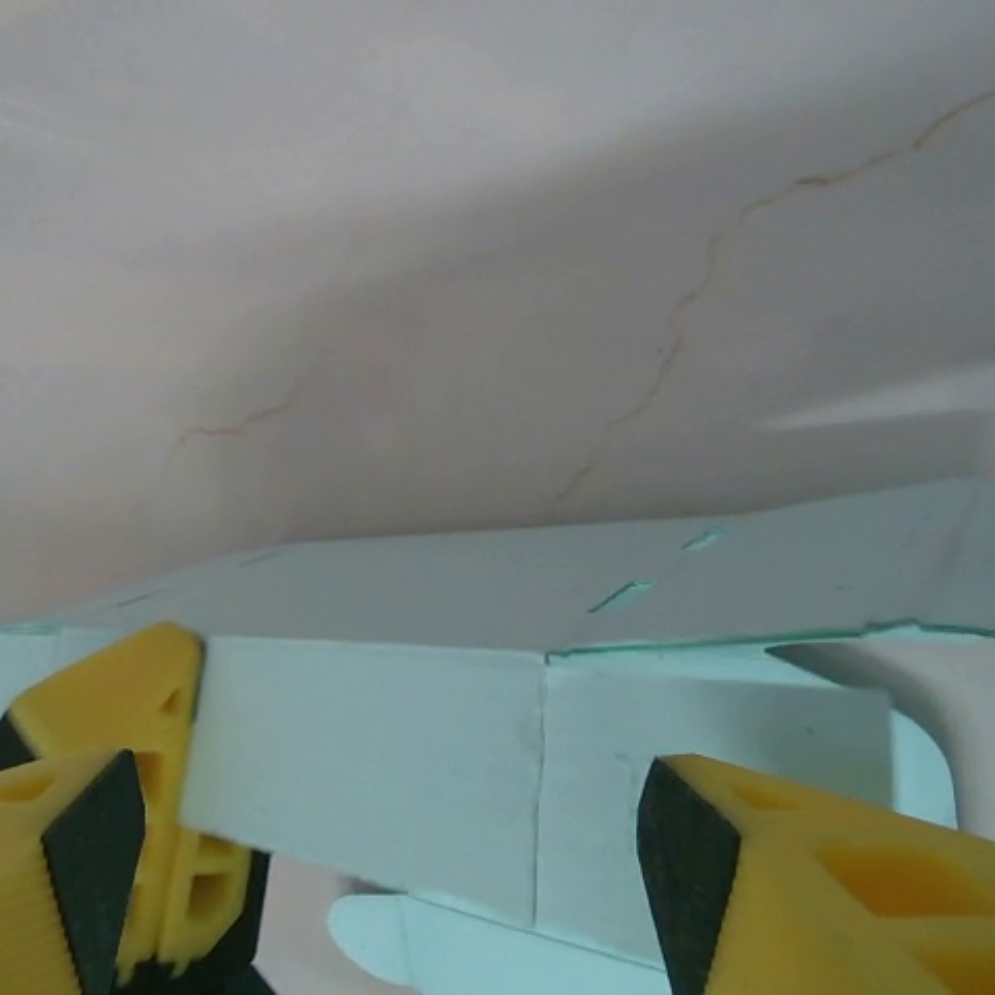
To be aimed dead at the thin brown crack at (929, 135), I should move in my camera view up.
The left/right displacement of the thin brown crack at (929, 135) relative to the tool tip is 5 inches right.
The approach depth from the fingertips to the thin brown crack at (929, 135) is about 6 inches.
